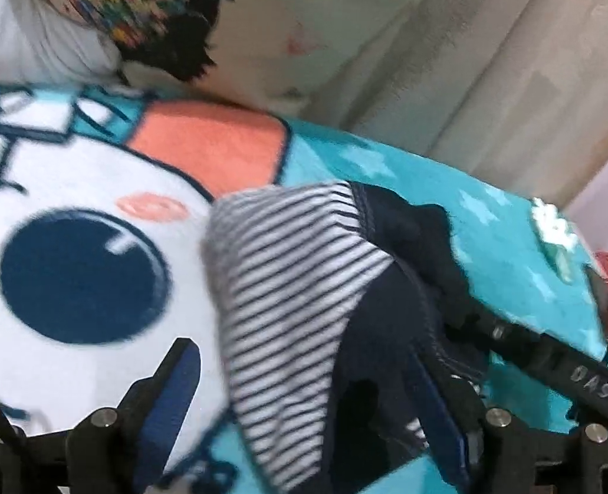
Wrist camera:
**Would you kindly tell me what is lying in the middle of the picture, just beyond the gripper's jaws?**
It is a bunched-up piece of cloth, probably a garment, in black-and-white stripes and a plain dark colour.

**Measure how much further back the surface at 224,107 is relative to the point at 305,300.**
Looks like 156mm.

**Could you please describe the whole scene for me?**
A folded or bunched-up piece of dark and striped cloth lies on a teal blanket printed with stars and a large white cartoon character. The gripper's dark jaws reach in from the bottom of the view, and pale, draped-looking fabric is behind the blanket. Part of a multicoloured, patterned item shows at the top left.

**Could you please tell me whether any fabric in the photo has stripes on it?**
Yes, there is striped fabric.

**need distance the surface at 279,408 to the point at 305,300**
My estimate is 49mm.

